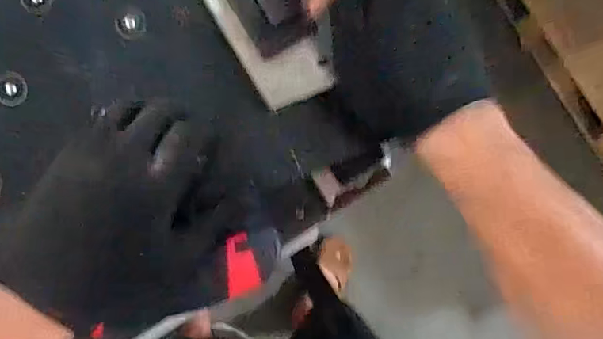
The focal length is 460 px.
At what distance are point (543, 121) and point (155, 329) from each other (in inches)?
66.24

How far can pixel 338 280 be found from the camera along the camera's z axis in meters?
1.282

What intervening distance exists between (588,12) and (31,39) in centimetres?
143.3

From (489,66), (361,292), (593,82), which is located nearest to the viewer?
(361,292)

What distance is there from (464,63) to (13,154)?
168.6 cm

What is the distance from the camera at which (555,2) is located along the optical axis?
4.449 ft

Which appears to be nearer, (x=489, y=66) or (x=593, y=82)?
(x=593, y=82)

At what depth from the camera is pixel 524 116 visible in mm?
1729

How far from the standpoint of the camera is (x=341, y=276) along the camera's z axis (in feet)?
4.202

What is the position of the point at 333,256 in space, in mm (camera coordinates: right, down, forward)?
(87, 241, 1290)

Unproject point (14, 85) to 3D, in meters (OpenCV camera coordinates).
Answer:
(-0.203, -0.059, 0.309)

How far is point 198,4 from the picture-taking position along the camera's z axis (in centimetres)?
33.8

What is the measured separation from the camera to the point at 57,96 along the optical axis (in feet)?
1.007

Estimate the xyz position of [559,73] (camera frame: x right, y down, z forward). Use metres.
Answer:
(0.781, -0.293, 1.468)

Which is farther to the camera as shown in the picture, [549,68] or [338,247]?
[549,68]

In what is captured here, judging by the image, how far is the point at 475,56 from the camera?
170.3cm

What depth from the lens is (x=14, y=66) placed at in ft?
1.021

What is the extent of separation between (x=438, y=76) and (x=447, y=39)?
135 millimetres

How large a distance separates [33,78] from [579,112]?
5.199 ft

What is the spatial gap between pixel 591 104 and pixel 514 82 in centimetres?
29.9

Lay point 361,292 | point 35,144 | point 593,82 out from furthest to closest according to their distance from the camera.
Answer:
point 593,82
point 361,292
point 35,144

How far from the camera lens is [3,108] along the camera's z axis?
12.04 inches
